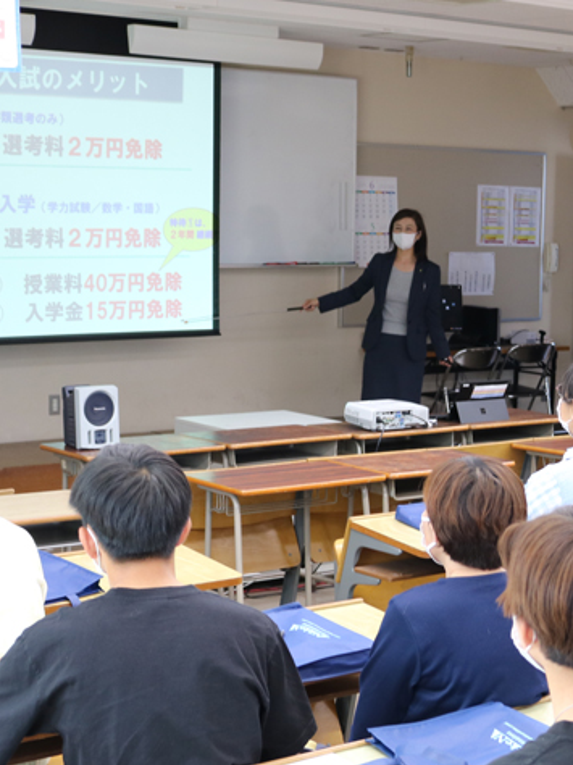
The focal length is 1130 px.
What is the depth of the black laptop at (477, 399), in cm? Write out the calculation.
Opposite edges: (448, 410), (506, 406)
True span: about 30.1 cm
Span in pixels = sqrt((506 - 448)^2 + (410 - 406)^2) = 58 px
Depth = focal length * true span / span in pixels = 1130 * 30.1 / 58 = 586.4 cm
